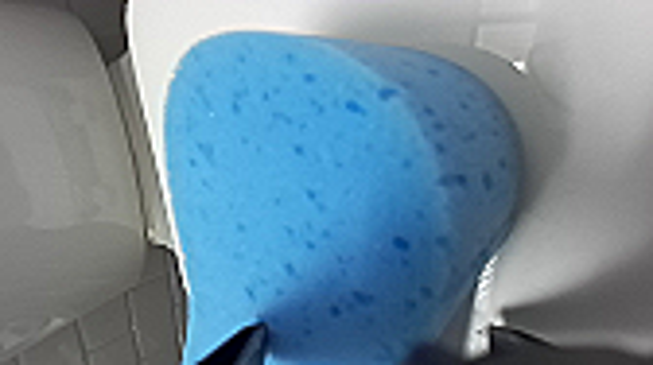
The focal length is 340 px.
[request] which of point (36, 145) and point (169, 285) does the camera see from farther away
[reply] point (169, 285)
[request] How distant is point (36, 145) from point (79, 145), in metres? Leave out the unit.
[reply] 0.027
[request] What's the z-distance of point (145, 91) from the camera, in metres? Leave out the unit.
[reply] 0.286
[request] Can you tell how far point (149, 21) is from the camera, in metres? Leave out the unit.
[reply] 0.269
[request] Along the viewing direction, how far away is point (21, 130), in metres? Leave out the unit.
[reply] 0.254
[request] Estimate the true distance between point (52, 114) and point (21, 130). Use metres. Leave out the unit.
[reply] 0.023
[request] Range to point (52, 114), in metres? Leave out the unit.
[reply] 0.263
